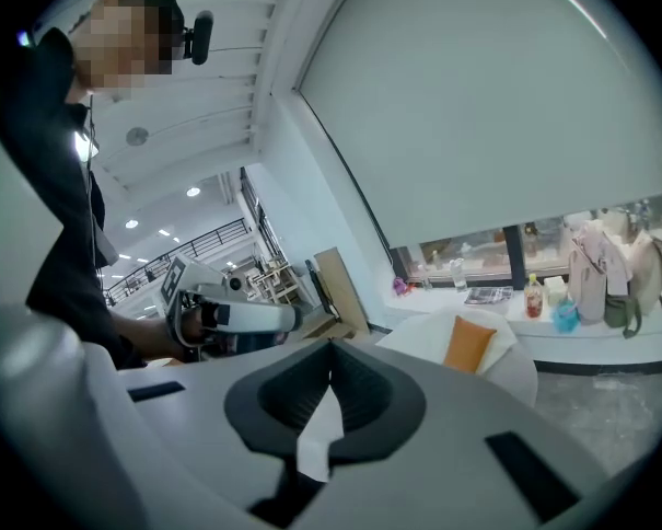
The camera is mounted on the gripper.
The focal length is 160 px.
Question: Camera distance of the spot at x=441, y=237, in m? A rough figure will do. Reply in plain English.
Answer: Looking through the camera, the spot at x=441, y=237 is about 0.90 meters away.

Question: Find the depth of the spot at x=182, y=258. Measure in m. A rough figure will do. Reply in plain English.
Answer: Looking through the camera, the spot at x=182, y=258 is about 0.17 meters away.

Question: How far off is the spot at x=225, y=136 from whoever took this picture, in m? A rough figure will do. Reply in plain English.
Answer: The estimated depth of the spot at x=225, y=136 from the camera is 1.61 meters.

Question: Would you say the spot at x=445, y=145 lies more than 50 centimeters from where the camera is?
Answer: Yes.

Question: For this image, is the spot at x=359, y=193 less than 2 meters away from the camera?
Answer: Yes.

